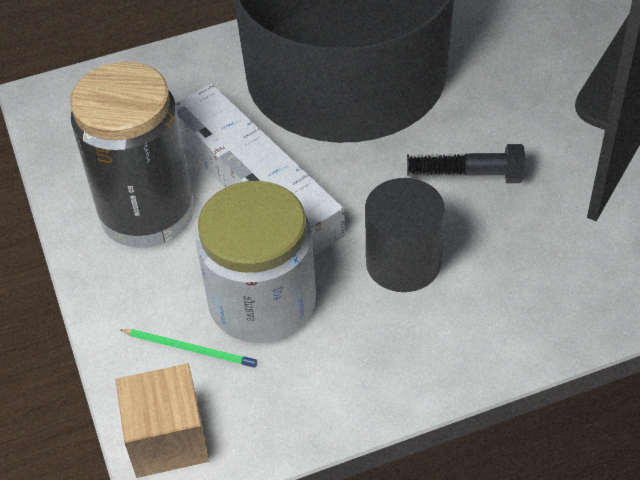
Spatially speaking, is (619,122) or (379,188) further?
(379,188)

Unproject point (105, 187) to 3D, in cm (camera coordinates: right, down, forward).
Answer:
(-17.3, -4.2, 95.1)

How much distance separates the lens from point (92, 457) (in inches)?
67.59

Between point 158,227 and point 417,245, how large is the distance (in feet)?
0.727

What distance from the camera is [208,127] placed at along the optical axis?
104.4 cm

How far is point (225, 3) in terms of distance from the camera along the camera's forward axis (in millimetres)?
2347

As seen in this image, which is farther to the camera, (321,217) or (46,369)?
(46,369)

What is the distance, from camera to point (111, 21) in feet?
7.634

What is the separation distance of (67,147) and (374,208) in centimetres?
32.2

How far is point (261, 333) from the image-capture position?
3.043 feet

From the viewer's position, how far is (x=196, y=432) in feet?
2.763

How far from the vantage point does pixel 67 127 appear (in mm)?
1106

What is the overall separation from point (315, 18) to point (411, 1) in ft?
0.321

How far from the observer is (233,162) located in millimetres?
1017

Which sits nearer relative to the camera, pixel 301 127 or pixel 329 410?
pixel 329 410

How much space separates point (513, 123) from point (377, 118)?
0.129 meters

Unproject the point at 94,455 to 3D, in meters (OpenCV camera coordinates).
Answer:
(-0.328, 0.314, 1.719)

